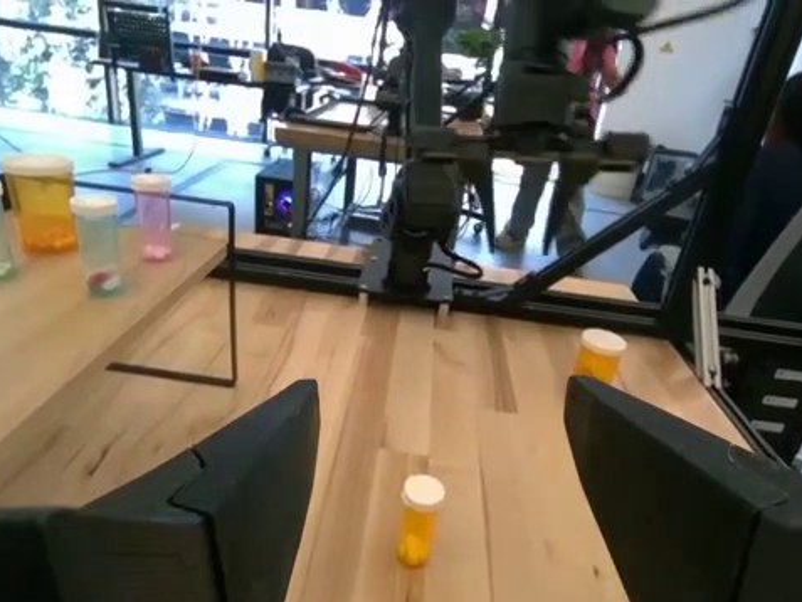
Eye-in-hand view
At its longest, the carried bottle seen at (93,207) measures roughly 64 millimetres.
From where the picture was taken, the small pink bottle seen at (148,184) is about 393 millimetres away.
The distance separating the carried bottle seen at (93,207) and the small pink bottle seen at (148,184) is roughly 68 millimetres.
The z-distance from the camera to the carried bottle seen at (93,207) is 332 millimetres.
